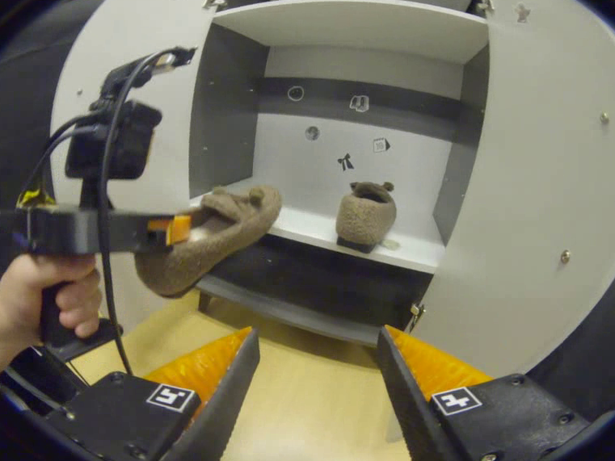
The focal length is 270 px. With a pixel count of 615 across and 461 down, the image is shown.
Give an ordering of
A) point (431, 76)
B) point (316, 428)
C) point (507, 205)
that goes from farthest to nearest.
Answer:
point (431, 76), point (316, 428), point (507, 205)

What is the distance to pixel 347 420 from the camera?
35.5 cm

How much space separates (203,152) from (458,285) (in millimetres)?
520

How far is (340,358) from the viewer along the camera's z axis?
0.509m

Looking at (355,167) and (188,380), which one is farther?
(355,167)

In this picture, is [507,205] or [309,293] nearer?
[507,205]

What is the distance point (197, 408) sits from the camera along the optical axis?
6.6 cm

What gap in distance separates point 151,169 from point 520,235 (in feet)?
1.605

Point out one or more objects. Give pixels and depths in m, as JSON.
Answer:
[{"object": "light wooden floor", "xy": [301, 413], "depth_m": 0.366}]

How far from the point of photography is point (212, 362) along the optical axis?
10.5cm

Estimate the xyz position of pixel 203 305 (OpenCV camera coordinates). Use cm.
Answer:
(-26.5, 21.4, 59.0)

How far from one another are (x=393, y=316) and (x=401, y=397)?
45.1cm

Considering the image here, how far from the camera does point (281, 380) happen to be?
1.439 ft

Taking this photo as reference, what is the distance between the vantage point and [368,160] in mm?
599

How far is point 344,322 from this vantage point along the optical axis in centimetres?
47.5

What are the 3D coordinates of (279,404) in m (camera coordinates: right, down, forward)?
(-0.059, 0.374, 0.382)

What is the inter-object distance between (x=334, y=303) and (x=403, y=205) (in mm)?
322

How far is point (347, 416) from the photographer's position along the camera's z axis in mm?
365
